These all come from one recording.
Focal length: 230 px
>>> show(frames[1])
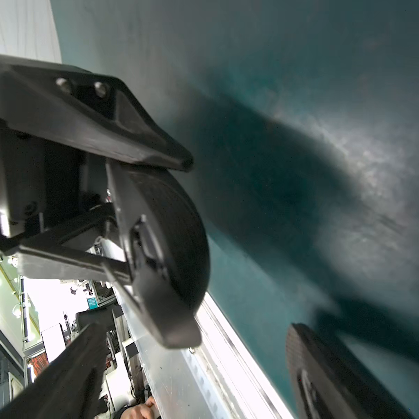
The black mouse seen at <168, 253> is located 4.1 centimetres from the end effector's fingertips.
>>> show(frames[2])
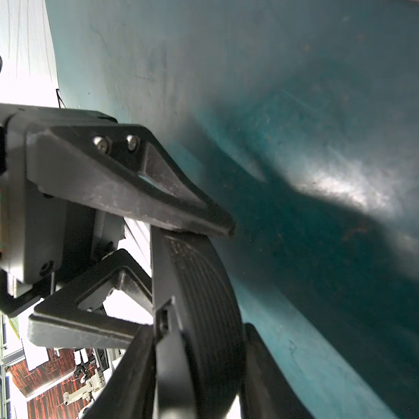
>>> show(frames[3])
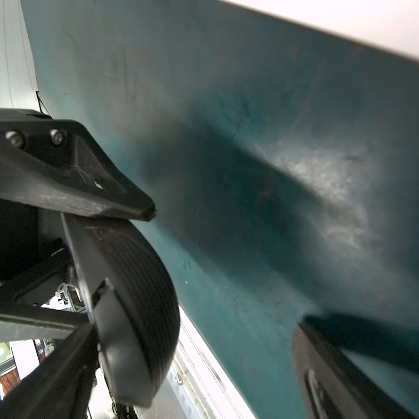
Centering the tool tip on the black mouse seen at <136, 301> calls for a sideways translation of 1.8 centimetres left.
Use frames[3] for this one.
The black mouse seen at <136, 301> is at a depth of 7.5 centimetres.
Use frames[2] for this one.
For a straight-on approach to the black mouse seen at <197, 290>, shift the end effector 0.2 centimetres right and 3.1 centimetres up.
